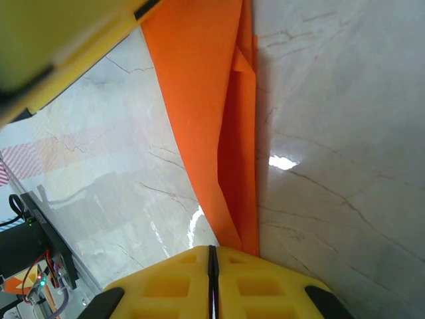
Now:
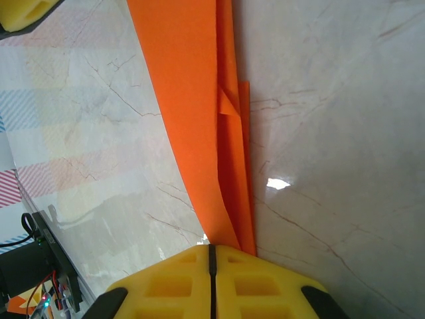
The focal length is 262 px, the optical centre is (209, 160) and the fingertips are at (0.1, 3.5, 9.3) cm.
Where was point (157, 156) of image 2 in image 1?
[148, 118]
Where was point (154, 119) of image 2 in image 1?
[143, 75]
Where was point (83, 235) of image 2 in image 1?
[74, 213]
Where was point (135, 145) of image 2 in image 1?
[123, 108]
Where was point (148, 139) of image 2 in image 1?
[137, 100]
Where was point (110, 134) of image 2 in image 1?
[95, 98]
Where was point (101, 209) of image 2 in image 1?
[93, 186]
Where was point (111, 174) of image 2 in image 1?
[99, 144]
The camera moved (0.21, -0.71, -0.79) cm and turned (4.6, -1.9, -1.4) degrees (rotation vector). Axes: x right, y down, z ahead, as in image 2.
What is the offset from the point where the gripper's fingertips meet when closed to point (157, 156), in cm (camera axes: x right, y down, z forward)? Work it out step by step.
Same point in image 1: (148, 118)
Lens distortion: small
Corrected for the turn = (148, 118) rotated by (-4.6, 1.9, 1.4) degrees = (158, 138)
Parallax in y = 138 - 156 = -18 px
Pixels from centre = 138 - 160 = -22 px
Depth = (focal length * move down - pixels from centre * move ahead) / parallax = (262 * (-0.71) - (-22) * (-0.79)) / (-18) = (-186.02 - 17.38) / (-18) = -203.4 / (-18) = 11.3 cm
Right of the camera = (x - centre x) * depth / focal length = (157 - 209) * 11.3 / 262 = -2.2 cm
Down from the camera = (y - centre y) * depth / focal length = (156 - 160) * 11.3 / 262 = -0.2 cm
From the fingertips = (right, down, depth) - fingertips = (-2.2, -0.2, 11.3) - (0.1, 3.5, 9.3) = (-2.3, -3.7, 2.0) cm
Would closing now pinch that exact spot? no
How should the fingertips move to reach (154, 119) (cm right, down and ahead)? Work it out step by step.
Same point in image 1: (143, 75)
Lens distortion: small
Corrected for the turn = (143, 75) rotated by (-4.6, 1.9, 1.4) degrees = (155, 97)
Parallax in y = 97 - 119 = -22 px
Pixels from centre = 97 - 160 = -63 px
Depth = (focal length * move down - pixels from centre * move ahead) / parallax = (262 * (-0.71) - (-63) * (-0.79)) / (-22) = (-186.02 - 49.77) / (-22) = -235.79 / (-22) = 10.7 cm
Right of the camera = (x - centre x) * depth / focal length = (154 - 209) * 10.7 / 262 = -2.2 cm
Down from the camera = (y - centre y) * depth / focal length = (119 - 160) * 10.7 / 262 = -1.7 cm
From the fingertips = (right, down, depth) - fingertips = (-2.2, -1.7, 10.7) - (0.1, 3.5, 9.3) = (-2.3, -5.2, 1.4) cm
Would closing now pinch that exact spot? no
